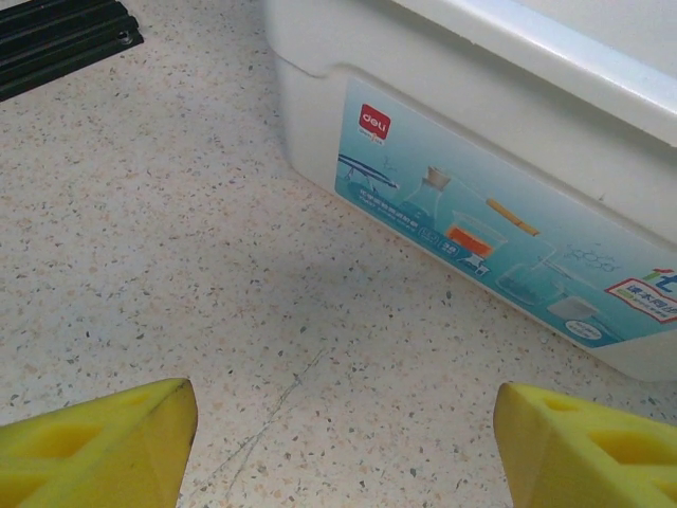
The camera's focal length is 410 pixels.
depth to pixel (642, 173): 13.3 centimeters
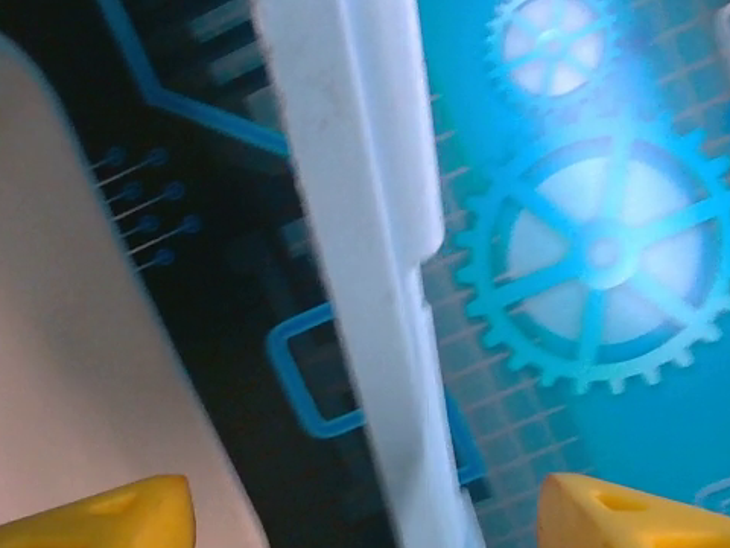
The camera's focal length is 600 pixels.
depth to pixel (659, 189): 58.3 centimeters
